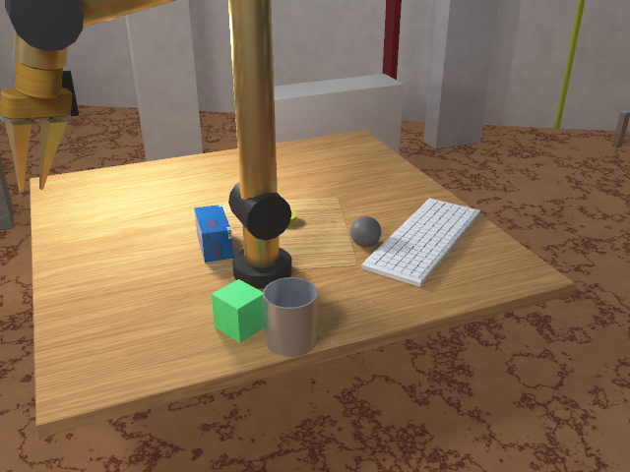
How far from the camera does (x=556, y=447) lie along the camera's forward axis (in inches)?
66.11

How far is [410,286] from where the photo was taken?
123.9 centimetres

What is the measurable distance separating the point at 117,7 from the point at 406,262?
71.5 cm

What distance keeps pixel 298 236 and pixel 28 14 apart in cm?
74.2

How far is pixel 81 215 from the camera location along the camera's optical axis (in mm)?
1501

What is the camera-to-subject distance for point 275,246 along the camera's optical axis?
1.23m

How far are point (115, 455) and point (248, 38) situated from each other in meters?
1.17

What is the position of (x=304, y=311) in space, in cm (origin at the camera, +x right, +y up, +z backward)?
(-1.7, -12.1, -102.0)

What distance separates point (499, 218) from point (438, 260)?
1619mm

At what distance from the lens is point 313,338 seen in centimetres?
106.5

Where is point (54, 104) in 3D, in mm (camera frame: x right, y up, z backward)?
(-382, 193, -931)

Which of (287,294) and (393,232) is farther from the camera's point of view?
(393,232)

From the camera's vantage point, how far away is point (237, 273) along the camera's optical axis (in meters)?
1.24

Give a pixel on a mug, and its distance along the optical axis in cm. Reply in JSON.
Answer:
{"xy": [290, 324], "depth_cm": 102.4}

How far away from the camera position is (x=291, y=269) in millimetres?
1271

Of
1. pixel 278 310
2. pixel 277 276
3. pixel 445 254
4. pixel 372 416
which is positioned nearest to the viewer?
pixel 278 310

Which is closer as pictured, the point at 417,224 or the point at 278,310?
the point at 278,310

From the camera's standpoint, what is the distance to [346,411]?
179.5cm

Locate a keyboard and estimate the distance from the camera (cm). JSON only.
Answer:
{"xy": [421, 242], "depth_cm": 135.6}
